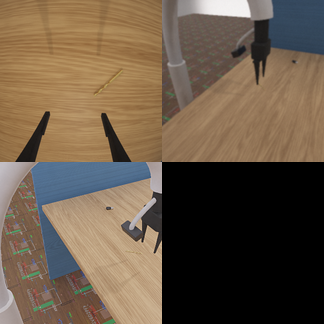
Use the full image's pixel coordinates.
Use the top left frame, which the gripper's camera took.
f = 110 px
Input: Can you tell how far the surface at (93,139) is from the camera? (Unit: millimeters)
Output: 225mm or so.
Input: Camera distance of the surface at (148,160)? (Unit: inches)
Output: It's about 13.3in away.
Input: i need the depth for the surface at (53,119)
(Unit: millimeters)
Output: The surface at (53,119) sits about 195mm away.
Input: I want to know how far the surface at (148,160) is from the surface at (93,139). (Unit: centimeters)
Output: Somewhere around 37.6cm.
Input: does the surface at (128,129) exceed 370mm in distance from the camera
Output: no
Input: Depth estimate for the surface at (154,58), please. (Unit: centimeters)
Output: I'd say 15.2cm.
